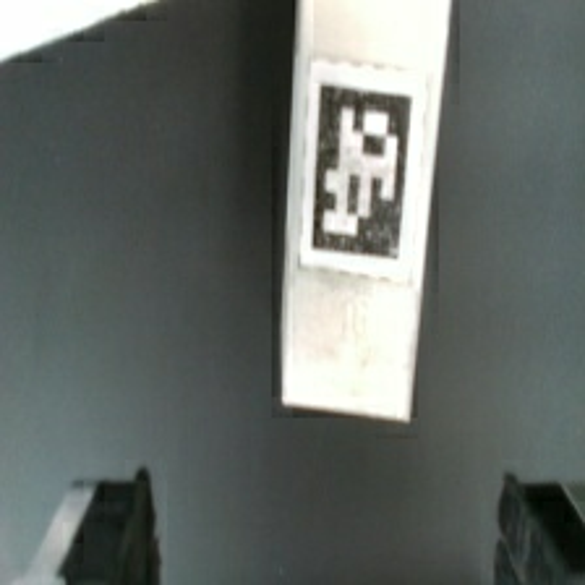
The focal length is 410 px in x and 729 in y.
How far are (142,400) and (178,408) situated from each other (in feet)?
0.036

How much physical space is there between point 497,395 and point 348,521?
53 millimetres

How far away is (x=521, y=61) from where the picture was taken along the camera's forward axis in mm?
117

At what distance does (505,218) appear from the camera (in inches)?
4.87

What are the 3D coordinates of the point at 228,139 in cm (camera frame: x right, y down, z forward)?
(-1.9, -2.4, 11.6)

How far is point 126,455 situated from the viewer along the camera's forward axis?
5.06 inches

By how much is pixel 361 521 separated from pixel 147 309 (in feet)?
0.255

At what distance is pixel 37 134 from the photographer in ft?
0.374

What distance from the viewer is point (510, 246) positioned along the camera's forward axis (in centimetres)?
12.5

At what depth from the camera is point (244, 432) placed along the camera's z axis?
129 mm

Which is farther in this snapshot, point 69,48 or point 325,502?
point 325,502

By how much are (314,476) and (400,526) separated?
0.100 feet

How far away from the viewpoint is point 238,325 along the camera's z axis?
124 millimetres

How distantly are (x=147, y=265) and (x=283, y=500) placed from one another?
59 mm

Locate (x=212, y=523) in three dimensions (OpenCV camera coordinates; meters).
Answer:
(-0.027, 0.043, 0.133)

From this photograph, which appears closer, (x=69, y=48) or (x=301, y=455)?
(x=69, y=48)

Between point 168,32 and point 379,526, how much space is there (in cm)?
10.6

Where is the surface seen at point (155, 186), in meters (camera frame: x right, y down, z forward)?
(-0.040, -0.016, 0.117)

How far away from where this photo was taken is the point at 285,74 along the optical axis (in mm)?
115

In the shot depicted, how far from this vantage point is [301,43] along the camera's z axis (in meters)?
0.086
